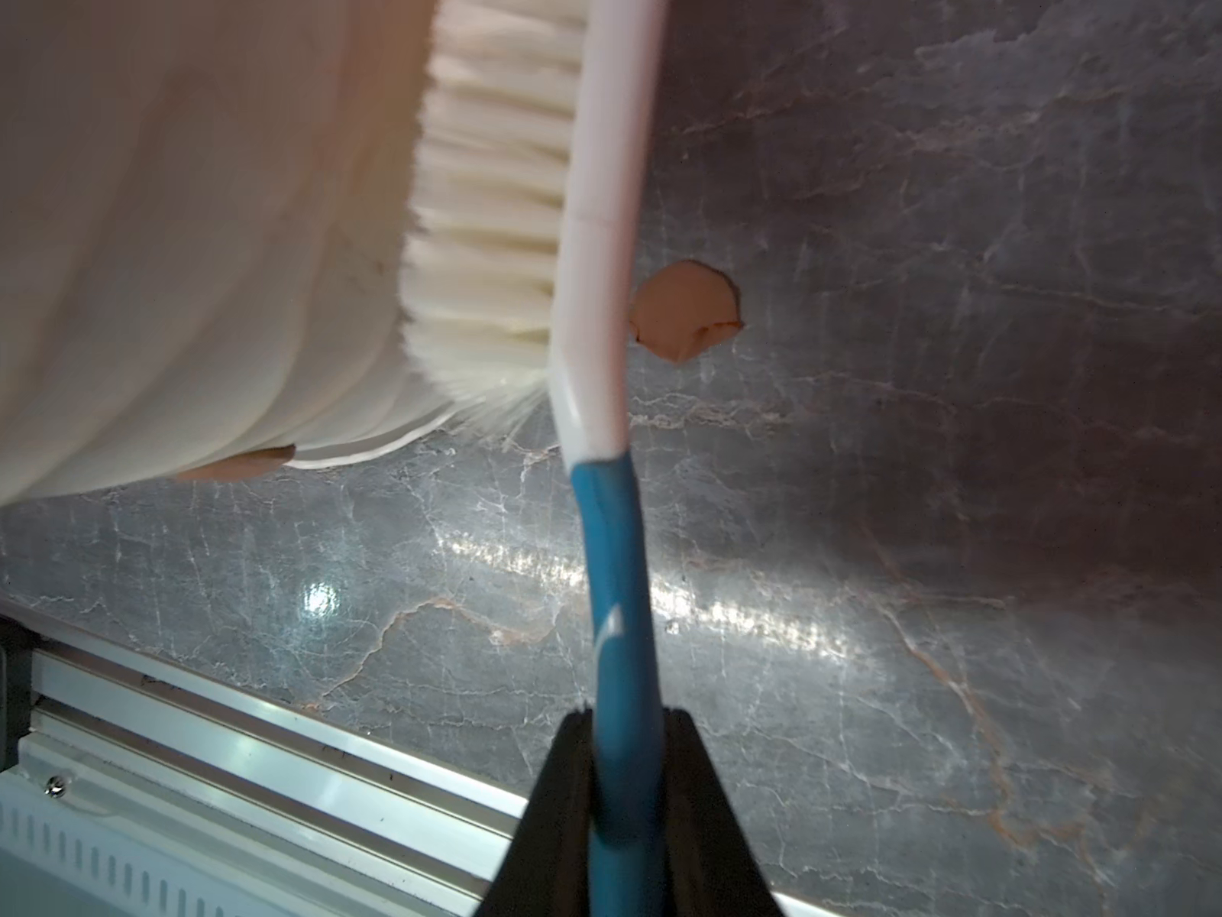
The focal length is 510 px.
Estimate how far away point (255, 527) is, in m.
0.216
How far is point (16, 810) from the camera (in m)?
0.265
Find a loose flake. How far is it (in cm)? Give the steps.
Pixel: (686, 309)
Endpoints: (662, 269), (705, 351)
Span in pixels = sqrt((705 - 662)^2 + (351 - 269)^2) = 93 px
Actual span ≈ 2.8 cm
Depth = focal length * actual span / span in pixels = 510 * 2.8 / 93 = 15.4 cm
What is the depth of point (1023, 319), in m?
0.146
